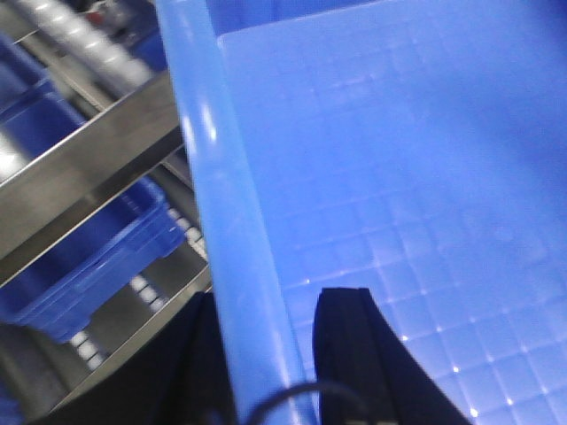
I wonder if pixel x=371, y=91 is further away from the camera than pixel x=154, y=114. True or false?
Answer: False
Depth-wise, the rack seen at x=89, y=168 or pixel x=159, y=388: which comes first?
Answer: pixel x=159, y=388
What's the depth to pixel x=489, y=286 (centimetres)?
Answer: 25.5
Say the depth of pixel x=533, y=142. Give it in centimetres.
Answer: 30.5
